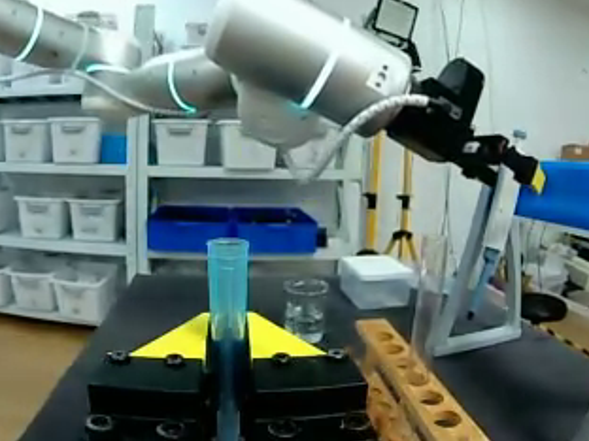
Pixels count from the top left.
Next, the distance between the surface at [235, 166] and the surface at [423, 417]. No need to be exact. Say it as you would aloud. one hundred seventy-three centimetres
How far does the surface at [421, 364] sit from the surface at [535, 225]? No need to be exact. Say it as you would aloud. three hundred two centimetres
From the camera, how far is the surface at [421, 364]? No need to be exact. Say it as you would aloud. thirty-two centimetres
